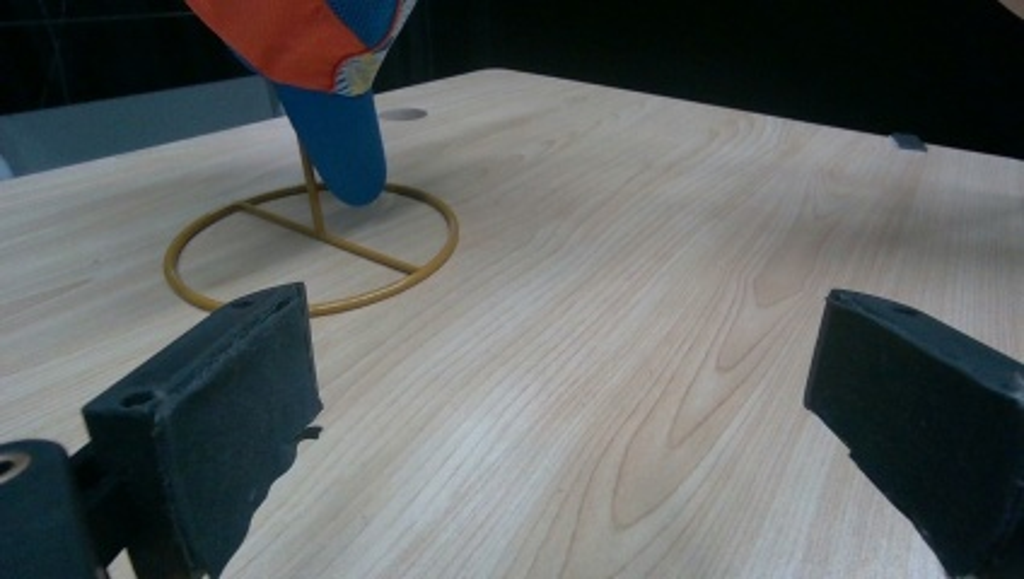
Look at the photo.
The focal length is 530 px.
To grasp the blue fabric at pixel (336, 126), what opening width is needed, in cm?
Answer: about 3.9 cm
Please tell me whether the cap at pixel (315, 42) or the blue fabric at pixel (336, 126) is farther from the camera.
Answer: the blue fabric
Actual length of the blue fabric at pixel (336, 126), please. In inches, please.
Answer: about 2.6 in
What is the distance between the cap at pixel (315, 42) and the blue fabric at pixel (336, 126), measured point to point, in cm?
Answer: about 4.5 cm
